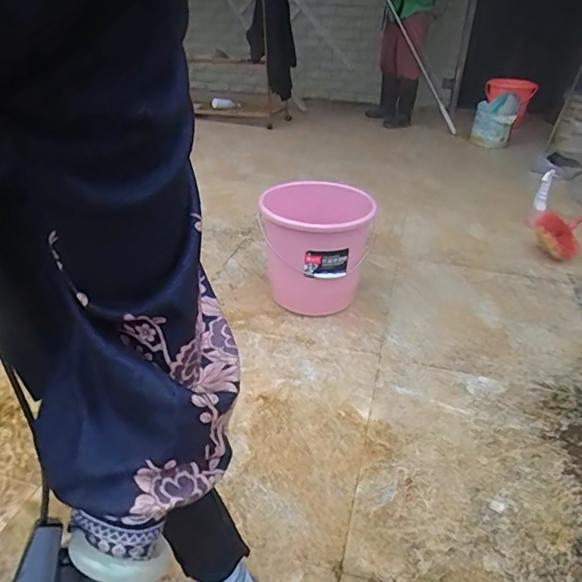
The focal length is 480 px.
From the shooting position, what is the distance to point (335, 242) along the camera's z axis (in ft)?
4.424

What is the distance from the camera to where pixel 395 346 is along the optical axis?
1.370 meters

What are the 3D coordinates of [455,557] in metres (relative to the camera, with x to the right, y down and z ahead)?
(0.294, 0.475, 0.864)

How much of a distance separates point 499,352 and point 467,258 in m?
0.670

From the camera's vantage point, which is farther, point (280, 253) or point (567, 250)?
point (567, 250)

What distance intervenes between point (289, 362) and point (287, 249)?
31.6cm

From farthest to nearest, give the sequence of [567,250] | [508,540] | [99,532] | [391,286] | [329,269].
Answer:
1. [567,250]
2. [391,286]
3. [329,269]
4. [508,540]
5. [99,532]

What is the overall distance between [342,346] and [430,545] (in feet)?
1.916

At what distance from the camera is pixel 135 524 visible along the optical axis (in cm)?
31.1

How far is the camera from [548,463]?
3.481ft

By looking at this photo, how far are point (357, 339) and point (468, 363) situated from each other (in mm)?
312

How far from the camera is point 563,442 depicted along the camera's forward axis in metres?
1.132

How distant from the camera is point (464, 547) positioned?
881 mm

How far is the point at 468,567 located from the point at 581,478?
0.370 m

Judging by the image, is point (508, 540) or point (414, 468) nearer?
point (508, 540)

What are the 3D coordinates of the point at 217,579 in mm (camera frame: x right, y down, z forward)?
(-102, 399, 671)

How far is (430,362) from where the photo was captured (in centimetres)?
133.4

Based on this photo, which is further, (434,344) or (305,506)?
(434,344)

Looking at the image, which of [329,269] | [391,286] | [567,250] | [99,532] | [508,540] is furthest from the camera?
[567,250]

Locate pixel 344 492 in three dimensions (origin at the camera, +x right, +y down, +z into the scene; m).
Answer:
(0.107, 0.399, 0.960)

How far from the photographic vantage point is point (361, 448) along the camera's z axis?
106.0 centimetres

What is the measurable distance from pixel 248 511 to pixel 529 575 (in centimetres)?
50.9

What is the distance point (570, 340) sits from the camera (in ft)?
5.003
